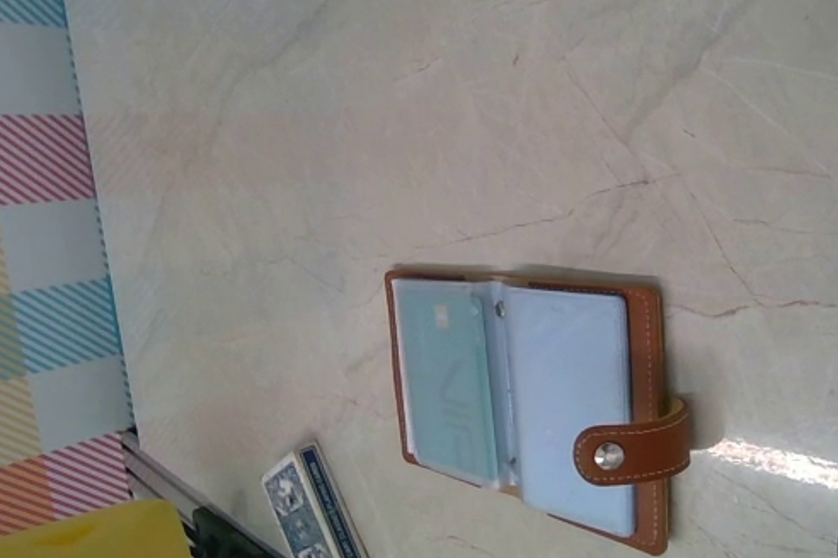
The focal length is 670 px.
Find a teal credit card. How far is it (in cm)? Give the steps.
Position in the image: (440, 315)
Edges: (436, 282), (455, 475)
Size in pixels = √((455 - 436)² + (475 - 282)²) = 194 px
Physical size ≈ 9.4 cm
Distance = focal length · physical size / size in pixels = 670 · 9.4 / 194 = 32.5 cm
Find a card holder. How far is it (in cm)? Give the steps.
Position in the image: (532, 378)
Edges: (528, 504), (543, 278)
Size in pixels = √((543 - 528)² + (504 - 278)²) = 226 px
Physical size ≈ 9.9 cm
Distance = focal length · physical size / size in pixels = 670 · 9.9 / 226 = 29.3 cm
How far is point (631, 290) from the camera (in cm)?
24.2
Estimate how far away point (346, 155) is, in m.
0.358
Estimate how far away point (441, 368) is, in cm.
31.5
